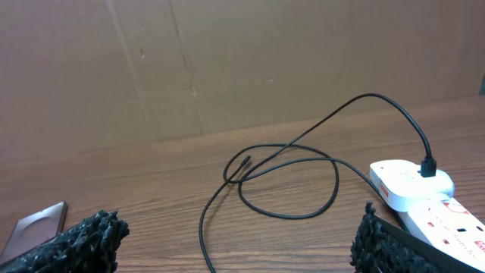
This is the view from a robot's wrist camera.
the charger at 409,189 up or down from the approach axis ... Down.
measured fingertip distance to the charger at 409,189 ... 11 inches.
